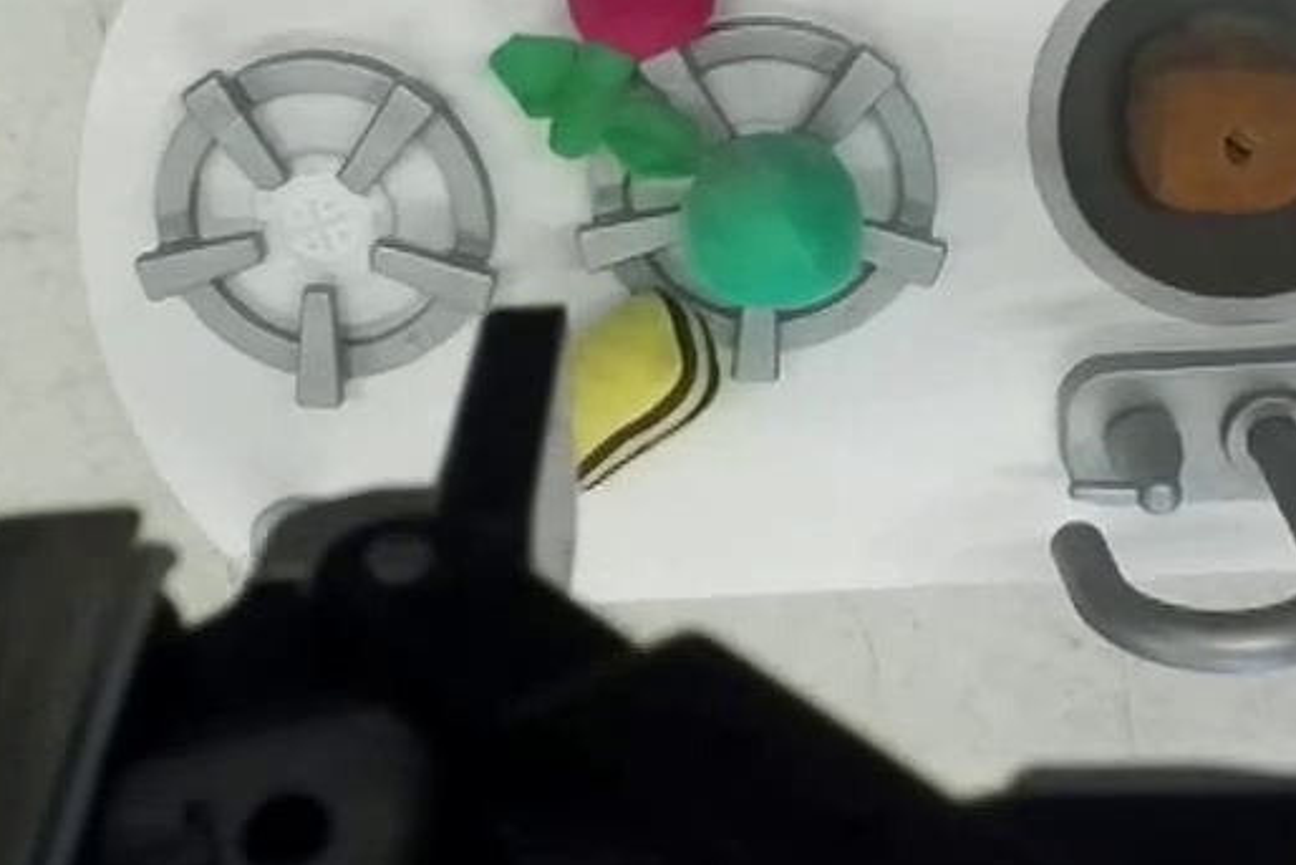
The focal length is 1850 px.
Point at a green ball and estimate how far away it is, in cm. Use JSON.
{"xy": [767, 203], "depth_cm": 67.0}
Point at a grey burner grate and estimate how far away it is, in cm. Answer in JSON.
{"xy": [318, 132], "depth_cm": 72.8}
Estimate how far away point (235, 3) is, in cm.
71.7
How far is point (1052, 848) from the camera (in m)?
0.086
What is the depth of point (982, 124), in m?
0.707
